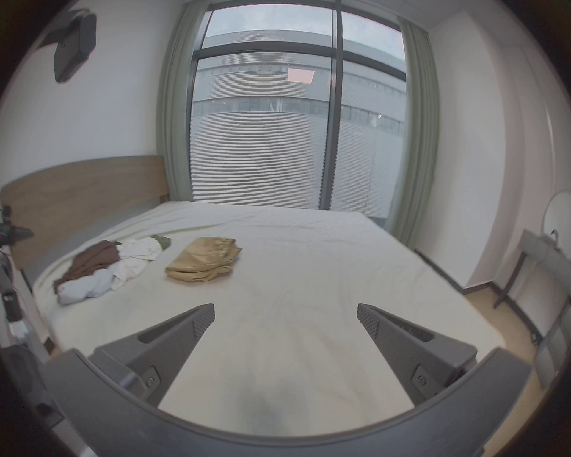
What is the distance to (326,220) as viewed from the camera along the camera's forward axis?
1.116m

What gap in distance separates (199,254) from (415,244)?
6.182 ft

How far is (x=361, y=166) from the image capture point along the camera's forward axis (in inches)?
51.58

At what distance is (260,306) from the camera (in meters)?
0.396

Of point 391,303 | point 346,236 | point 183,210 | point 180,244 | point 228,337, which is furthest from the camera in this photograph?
point 183,210

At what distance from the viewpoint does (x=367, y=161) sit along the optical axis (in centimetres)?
129.2

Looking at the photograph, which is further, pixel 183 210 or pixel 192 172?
pixel 192 172

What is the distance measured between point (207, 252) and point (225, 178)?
1.110 m

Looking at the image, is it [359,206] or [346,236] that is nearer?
[346,236]

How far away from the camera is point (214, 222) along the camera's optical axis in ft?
3.030

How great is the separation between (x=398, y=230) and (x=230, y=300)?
1.572 meters

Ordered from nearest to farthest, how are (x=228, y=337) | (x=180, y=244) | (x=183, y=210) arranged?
(x=228, y=337) → (x=180, y=244) → (x=183, y=210)

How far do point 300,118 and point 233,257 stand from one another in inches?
53.08

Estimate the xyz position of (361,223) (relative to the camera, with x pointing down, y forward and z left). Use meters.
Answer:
(-0.044, 1.104, -0.578)

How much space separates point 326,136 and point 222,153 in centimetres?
99.4

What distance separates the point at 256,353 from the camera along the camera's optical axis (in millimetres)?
273

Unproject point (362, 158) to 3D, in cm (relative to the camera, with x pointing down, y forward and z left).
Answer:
(-66.7, 128.1, -72.1)

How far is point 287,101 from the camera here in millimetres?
1169

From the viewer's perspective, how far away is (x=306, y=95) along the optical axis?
3.742ft

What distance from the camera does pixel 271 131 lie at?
50.44 inches

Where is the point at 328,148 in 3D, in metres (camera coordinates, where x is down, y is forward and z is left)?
(-0.720, 1.259, -0.384)

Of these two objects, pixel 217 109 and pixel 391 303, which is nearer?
pixel 391 303

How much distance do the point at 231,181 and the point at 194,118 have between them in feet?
2.571
